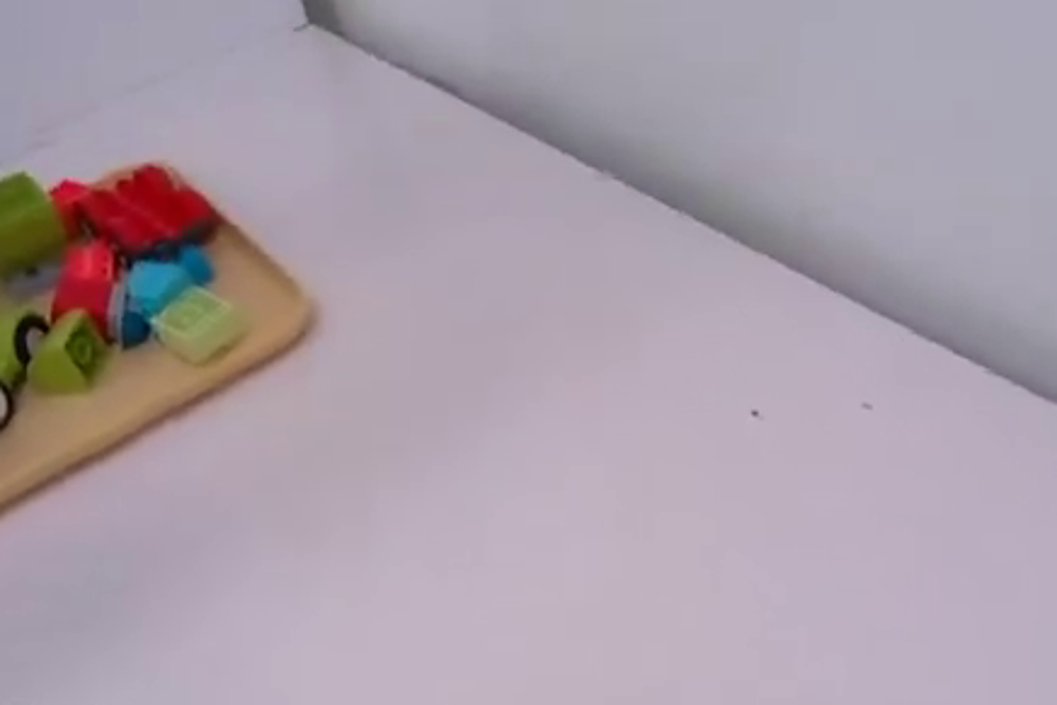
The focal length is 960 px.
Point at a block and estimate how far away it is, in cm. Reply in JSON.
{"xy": [71, 357], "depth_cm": 49.8}
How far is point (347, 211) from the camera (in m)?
0.59
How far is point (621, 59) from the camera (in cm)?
54.7
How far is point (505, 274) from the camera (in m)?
0.52
